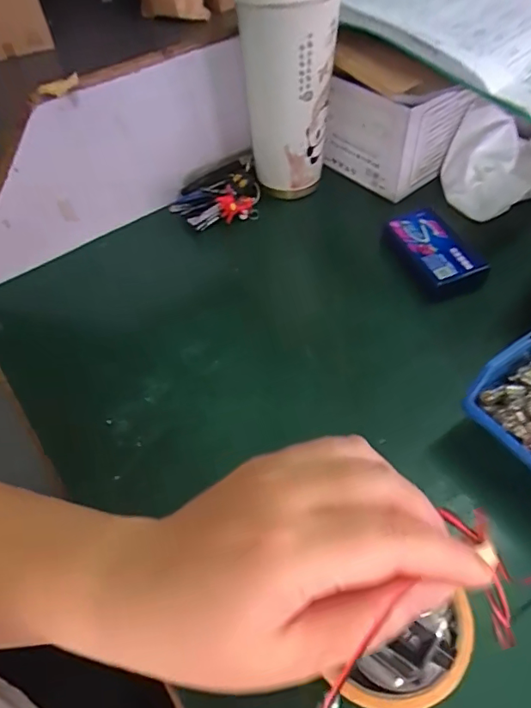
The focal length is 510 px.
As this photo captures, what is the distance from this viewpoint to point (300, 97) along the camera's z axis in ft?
1.422

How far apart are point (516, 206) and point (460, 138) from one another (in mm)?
86

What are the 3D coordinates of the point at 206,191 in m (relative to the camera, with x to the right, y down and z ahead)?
(-0.057, -0.157, 0.487)

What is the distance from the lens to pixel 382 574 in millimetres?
171

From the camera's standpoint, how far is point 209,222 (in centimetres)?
49.5

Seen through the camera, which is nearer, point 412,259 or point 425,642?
point 425,642

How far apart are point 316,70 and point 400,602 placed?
404 mm

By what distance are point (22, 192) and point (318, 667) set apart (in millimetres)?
408

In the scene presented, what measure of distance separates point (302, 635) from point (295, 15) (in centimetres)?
41.9

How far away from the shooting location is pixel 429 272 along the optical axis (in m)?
0.420

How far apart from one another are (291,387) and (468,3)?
358 mm

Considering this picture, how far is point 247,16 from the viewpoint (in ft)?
1.345

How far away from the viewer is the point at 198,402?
1.212 feet

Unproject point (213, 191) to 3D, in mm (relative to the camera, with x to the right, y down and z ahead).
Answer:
(-51, -159, 495)

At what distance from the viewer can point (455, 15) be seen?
420 mm

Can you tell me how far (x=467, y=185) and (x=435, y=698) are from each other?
1.371 ft

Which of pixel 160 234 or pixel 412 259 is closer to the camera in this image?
pixel 412 259

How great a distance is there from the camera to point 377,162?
1.604 ft

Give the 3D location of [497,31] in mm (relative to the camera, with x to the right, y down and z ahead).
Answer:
(189, -263, 412)

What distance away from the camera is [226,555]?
0.566 feet

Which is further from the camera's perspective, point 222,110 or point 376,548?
point 222,110

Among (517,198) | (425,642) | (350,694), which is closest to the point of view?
(425,642)

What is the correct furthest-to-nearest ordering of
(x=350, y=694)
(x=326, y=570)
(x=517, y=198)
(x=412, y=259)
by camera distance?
1. (x=517, y=198)
2. (x=412, y=259)
3. (x=350, y=694)
4. (x=326, y=570)
